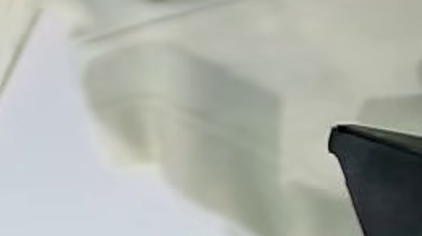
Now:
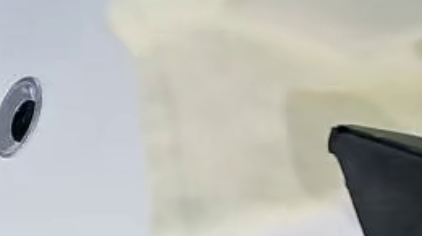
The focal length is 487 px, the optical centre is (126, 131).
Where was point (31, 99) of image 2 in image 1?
out of view
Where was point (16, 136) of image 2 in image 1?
out of view
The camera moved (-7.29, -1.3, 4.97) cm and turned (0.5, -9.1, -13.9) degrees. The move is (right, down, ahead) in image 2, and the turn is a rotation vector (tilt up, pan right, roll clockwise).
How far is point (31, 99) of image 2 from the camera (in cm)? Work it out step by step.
In image 1: out of view, so can't triangulate
Depth ≈ 37.1 cm
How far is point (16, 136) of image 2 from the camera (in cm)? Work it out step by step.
In image 1: out of view, so can't triangulate
Depth ≈ 36.6 cm
